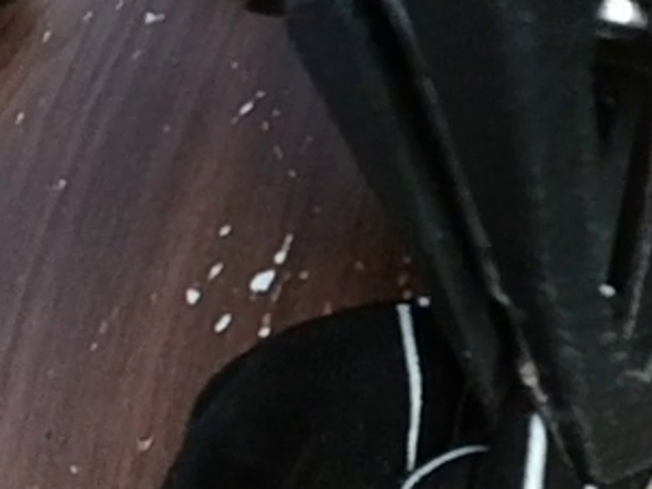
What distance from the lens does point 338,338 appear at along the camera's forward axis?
0.130 m

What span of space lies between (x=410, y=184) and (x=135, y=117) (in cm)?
11.2

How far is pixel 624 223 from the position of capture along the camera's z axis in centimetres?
9.1

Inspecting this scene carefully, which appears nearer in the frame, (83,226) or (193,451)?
(193,451)

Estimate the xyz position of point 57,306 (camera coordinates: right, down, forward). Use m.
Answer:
(-0.061, 0.015, 0.160)

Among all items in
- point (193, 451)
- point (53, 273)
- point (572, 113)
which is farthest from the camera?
point (53, 273)

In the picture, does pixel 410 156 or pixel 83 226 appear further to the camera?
pixel 83 226

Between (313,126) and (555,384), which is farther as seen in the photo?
(313,126)

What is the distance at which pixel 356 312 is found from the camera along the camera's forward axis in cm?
13.4

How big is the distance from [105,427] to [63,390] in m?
0.014

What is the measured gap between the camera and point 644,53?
0.261 ft

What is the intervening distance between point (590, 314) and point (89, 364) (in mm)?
107

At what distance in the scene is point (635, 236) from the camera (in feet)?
0.295

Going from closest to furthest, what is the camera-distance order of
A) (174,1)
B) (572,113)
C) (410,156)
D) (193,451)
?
(572,113) < (410,156) < (193,451) < (174,1)

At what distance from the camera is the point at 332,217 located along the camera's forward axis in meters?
0.154

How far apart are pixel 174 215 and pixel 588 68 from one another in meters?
0.114

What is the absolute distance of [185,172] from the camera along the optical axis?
0.560ft

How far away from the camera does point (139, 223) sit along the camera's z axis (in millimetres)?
166

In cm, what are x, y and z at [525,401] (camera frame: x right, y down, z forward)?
(2.6, 2.1, 9.3)

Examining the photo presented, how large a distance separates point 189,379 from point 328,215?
0.045 metres

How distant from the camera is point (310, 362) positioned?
0.127 metres

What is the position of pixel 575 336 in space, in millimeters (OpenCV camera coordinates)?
(29, 11, 81)

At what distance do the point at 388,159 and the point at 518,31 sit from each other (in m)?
0.034
